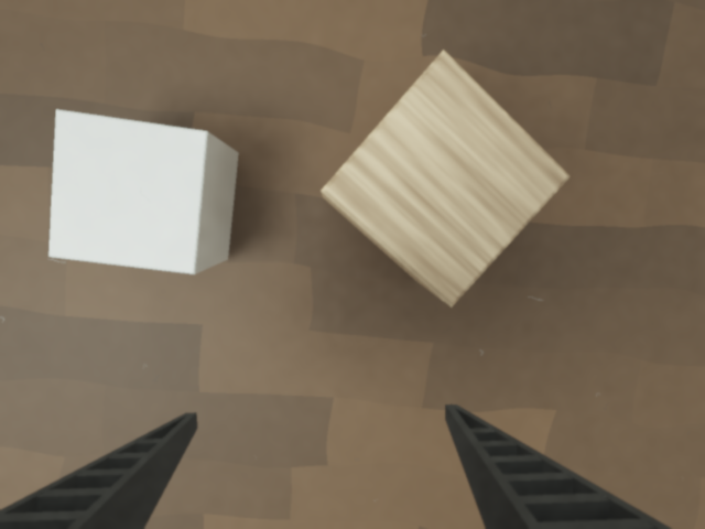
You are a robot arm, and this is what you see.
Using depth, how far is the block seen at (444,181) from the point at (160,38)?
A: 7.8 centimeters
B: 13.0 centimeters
B

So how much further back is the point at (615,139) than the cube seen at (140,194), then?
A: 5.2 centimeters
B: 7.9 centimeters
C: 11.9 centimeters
A

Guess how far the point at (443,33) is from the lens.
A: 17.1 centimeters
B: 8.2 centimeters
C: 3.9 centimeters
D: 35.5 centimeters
A

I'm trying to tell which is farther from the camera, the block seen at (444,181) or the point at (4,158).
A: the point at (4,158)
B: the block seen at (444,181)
A

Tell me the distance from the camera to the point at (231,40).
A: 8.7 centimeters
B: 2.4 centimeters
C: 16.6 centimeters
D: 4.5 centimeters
C

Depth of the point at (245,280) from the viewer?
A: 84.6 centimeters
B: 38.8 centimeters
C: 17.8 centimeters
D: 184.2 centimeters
C

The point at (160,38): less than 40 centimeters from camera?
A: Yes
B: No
A

